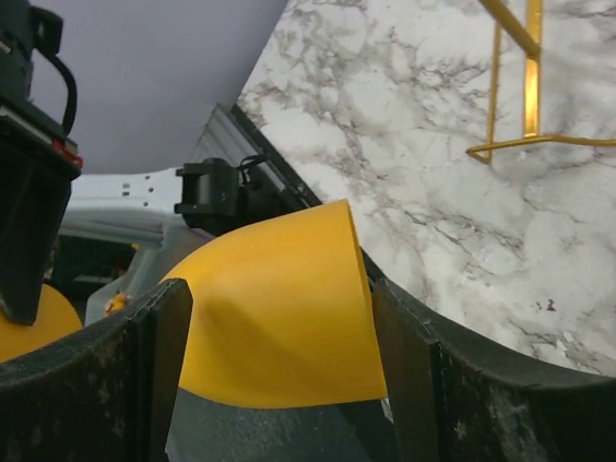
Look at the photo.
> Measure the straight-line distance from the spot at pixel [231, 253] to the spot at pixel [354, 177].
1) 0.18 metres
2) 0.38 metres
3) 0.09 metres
2
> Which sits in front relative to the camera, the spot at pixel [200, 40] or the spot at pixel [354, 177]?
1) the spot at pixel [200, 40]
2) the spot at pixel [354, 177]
2
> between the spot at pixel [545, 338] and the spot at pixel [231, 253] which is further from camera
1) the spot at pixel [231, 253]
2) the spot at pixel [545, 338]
2
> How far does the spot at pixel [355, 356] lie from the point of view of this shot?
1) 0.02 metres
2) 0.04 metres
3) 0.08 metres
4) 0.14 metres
4
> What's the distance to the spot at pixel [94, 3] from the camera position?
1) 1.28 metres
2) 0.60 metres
2
